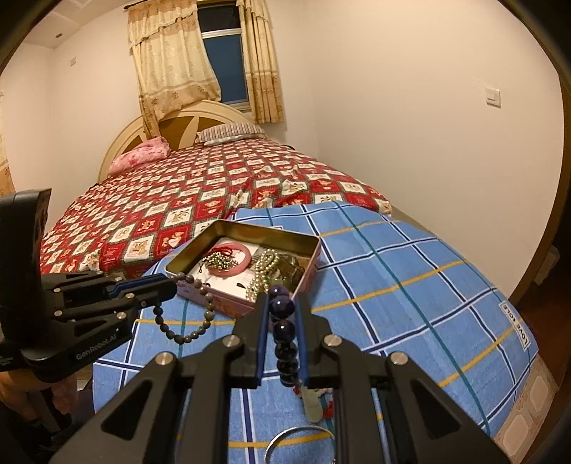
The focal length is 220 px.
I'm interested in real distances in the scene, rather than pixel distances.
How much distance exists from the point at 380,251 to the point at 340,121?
1.90m

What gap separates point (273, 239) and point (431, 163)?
48.61 inches

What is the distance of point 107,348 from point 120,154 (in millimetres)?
2457

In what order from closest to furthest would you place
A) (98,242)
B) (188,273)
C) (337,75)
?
(188,273)
(98,242)
(337,75)

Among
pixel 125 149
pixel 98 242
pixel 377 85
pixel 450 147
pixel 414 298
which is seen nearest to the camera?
pixel 414 298

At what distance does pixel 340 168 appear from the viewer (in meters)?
2.05

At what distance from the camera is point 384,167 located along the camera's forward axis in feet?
4.79

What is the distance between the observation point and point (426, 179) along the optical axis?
43.48 inches

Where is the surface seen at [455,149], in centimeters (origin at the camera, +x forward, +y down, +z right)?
(81.6, -51.4, 96.8)

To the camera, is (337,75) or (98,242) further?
(337,75)

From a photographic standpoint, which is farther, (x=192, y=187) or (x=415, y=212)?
(x=415, y=212)

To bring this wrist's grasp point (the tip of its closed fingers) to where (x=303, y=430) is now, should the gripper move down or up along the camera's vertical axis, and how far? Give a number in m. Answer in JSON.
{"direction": "down", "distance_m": 0.137}

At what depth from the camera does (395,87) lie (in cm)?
103.4

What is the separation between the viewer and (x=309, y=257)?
351mm

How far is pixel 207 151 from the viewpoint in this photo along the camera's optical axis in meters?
1.52

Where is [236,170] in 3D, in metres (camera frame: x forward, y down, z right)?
(0.898, -0.317, -0.183)

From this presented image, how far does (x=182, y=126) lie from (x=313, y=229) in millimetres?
2088

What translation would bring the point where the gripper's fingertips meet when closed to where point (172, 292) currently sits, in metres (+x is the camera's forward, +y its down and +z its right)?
(0.042, 0.006, -0.093)

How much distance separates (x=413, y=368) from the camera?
57 millimetres

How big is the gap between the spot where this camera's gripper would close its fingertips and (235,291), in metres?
0.19

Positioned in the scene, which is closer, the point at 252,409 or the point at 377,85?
the point at 252,409

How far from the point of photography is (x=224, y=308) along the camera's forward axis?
0.27 meters

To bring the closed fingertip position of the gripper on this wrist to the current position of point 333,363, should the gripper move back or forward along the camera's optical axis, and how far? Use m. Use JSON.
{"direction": "back", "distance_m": 0.060}

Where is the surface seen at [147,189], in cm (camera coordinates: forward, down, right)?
(87.6, -25.5, -61.6)

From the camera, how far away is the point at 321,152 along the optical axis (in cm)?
233.9

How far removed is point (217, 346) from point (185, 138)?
231.6 cm

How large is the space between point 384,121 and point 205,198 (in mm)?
1408
